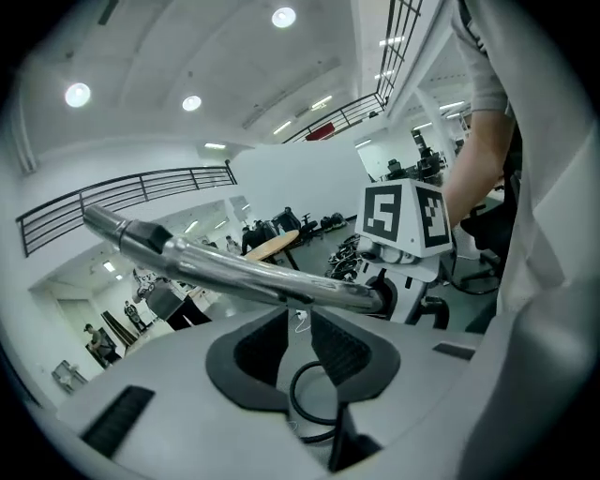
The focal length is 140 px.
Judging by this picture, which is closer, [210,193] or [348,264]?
[348,264]

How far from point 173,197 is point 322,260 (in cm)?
381.3

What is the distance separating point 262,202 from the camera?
4.455 metres

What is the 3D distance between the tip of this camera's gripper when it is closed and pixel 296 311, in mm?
1644

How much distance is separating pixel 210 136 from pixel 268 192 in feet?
11.390

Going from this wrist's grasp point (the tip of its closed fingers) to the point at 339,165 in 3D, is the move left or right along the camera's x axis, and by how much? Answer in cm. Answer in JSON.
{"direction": "right", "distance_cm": 107.8}

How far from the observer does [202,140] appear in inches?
155.25

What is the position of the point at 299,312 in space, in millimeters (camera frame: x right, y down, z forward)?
(-10, 845, 1479)

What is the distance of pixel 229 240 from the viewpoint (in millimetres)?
4598

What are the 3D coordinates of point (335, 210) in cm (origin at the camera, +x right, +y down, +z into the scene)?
(101.8, -78.9, 405.6)

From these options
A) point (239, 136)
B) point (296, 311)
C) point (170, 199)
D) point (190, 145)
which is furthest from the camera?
point (239, 136)

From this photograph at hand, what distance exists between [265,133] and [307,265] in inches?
317.74

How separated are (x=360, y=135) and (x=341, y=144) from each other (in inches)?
69.71

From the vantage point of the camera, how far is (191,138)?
140.78 inches

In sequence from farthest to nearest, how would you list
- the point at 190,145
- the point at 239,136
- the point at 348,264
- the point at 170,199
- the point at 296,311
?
the point at 239,136 → the point at 190,145 → the point at 170,199 → the point at 348,264 → the point at 296,311

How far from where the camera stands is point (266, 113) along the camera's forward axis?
5.382 m

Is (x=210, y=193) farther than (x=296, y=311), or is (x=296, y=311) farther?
(x=210, y=193)

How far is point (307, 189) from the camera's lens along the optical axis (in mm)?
3987

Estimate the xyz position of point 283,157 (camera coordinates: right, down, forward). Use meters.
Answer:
(-0.489, -2.315, 3.806)

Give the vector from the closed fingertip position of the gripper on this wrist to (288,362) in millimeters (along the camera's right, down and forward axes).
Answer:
(-109, 997, 851)

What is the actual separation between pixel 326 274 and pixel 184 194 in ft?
12.926

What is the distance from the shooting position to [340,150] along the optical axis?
11.344 feet

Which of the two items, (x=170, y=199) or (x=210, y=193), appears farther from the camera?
(x=210, y=193)

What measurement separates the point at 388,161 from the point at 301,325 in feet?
20.848

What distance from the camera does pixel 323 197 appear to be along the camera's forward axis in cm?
398.1

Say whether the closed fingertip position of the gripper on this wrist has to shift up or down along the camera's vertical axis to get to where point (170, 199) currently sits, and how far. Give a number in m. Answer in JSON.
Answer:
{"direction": "up", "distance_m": 0.983}

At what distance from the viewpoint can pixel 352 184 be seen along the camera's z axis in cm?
369.7
